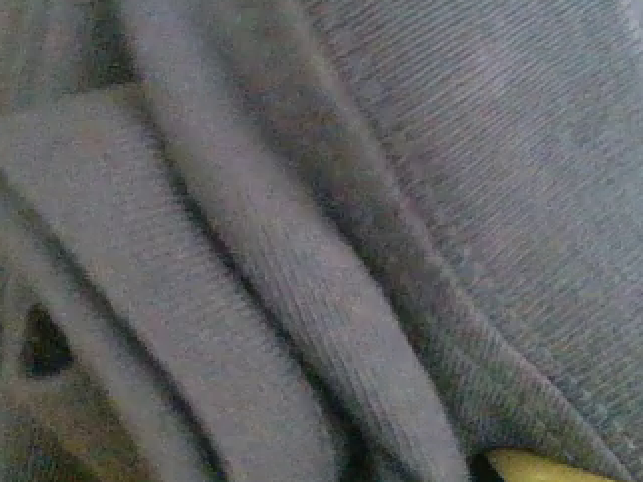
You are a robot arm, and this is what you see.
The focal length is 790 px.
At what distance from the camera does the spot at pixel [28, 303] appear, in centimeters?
Approximately 7.4cm.
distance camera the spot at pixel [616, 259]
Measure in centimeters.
The camera is 9.7cm from the spot at pixel [616, 259].
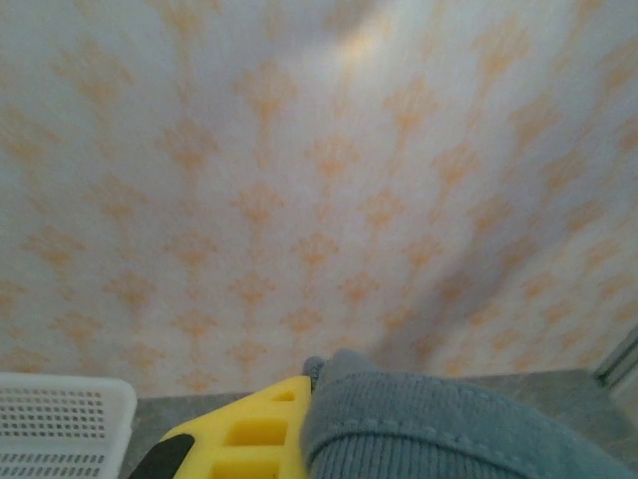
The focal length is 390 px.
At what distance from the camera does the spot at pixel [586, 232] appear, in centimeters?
Approximately 53.5cm.
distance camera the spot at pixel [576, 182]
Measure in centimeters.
The camera is 47.9cm from the spot at pixel [576, 182].
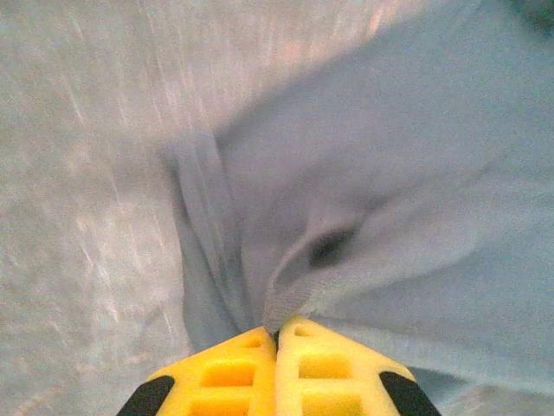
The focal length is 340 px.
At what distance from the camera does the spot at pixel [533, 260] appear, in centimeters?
Approximately 23.5cm.
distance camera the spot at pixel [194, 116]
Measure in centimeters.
The camera is 23.2cm from the spot at pixel [194, 116].
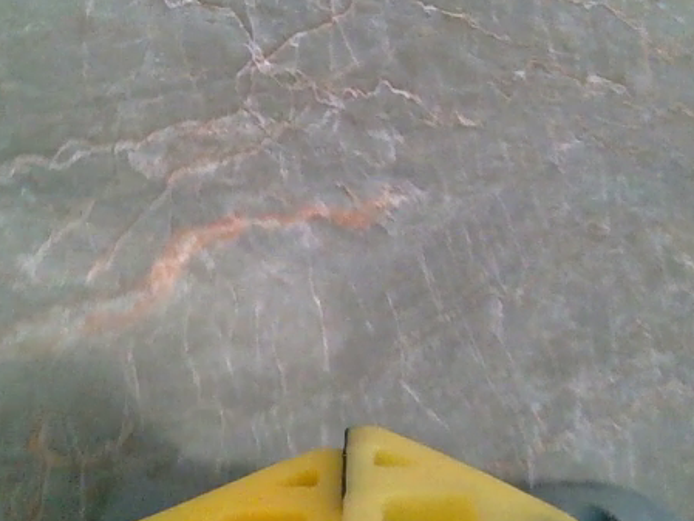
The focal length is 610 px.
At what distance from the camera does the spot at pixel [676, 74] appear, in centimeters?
Approximately 33.1cm.
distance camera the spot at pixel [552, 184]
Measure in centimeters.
The camera is 25.5cm from the spot at pixel [552, 184].
